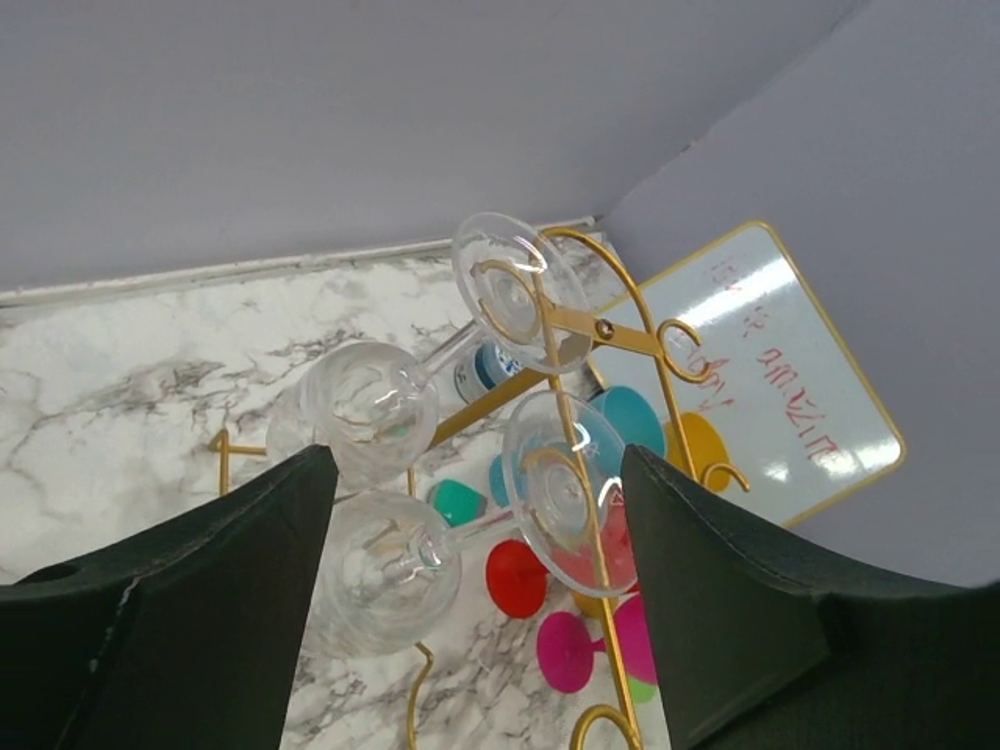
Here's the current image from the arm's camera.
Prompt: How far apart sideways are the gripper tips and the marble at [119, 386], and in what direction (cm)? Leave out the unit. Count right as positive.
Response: -27.9

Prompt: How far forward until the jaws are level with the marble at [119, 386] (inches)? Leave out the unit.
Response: 8.1

